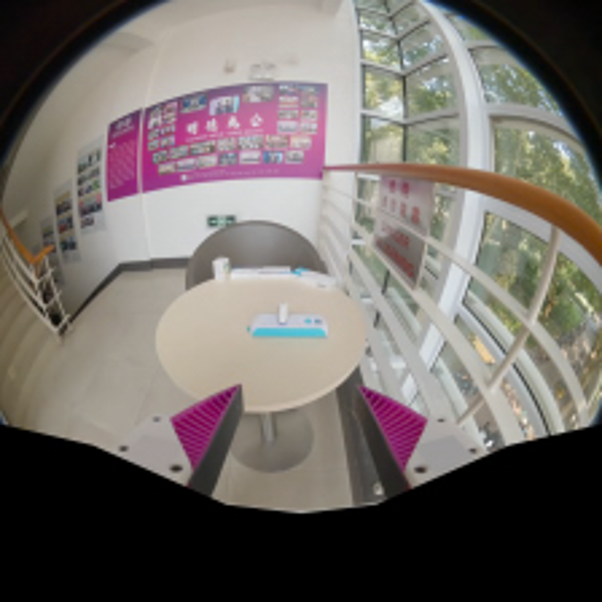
**distance from camera to the spot at (326, 159)?**
About 2.18 m

**Length of the straight line joining the round pale table at (202, 345) and the spot at (192, 210)?**
About 2.43 m

**The spot at (167, 288): how much farther than the spot at (353, 124)?**
About 0.38 m

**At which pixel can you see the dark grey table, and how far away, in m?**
The camera can't see the dark grey table from here.

